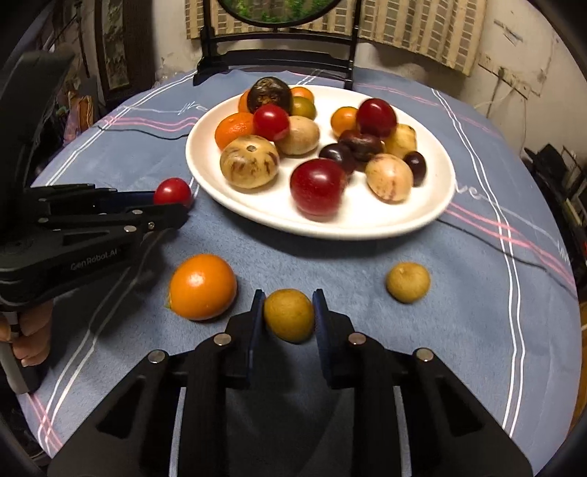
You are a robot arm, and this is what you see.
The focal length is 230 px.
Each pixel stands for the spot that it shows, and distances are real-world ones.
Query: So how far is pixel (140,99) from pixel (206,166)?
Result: 37.9 centimetres
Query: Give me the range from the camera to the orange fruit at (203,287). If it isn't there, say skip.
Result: 10.1 centimetres
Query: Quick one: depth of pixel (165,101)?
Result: 32.1 centimetres
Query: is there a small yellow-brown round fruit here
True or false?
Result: true
